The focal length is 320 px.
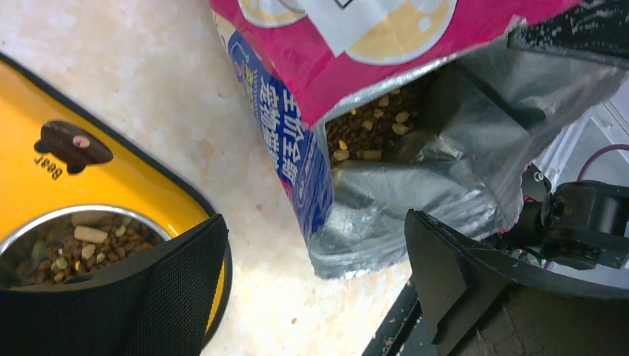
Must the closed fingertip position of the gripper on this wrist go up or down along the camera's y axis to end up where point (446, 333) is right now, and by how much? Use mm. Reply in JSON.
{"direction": "down", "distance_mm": 31}

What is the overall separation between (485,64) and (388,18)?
3.42 inches

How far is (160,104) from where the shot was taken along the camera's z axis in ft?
1.019

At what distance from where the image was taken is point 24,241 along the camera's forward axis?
23.4 cm

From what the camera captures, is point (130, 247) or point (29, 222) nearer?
point (29, 222)

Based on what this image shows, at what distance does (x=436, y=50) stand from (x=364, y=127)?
17.1cm

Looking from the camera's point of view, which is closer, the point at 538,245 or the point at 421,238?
the point at 421,238

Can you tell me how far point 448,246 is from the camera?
0.102 metres

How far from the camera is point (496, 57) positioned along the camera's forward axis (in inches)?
7.17

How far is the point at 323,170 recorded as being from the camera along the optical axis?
176mm

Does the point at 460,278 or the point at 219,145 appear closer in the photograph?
the point at 460,278

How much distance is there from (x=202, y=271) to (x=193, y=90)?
0.257m

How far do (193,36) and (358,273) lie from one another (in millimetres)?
281

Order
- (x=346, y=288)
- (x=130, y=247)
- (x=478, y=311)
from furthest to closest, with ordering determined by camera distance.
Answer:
(x=346, y=288)
(x=130, y=247)
(x=478, y=311)

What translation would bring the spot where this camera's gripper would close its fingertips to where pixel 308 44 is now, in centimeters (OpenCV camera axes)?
(-0.6, -8.7, 1.2)

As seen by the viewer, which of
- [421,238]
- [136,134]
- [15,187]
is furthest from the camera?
[136,134]

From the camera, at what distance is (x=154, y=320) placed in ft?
0.262

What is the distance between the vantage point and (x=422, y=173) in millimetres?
253

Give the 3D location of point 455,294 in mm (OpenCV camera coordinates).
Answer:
(41, 35, 96)

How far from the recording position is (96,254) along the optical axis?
26.7 cm

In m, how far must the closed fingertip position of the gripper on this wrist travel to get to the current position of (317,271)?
0.095

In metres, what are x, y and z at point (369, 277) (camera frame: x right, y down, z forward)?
(0.058, 0.115, 0.372)

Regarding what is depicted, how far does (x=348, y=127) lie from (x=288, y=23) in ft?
0.510

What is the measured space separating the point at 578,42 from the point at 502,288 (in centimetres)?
10.8

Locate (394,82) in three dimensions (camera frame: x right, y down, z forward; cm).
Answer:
(3.3, -4.2, 14.0)

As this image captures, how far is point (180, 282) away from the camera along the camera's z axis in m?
0.095

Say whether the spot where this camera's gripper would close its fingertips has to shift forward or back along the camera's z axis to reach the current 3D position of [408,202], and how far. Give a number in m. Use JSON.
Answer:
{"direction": "forward", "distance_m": 0.110}
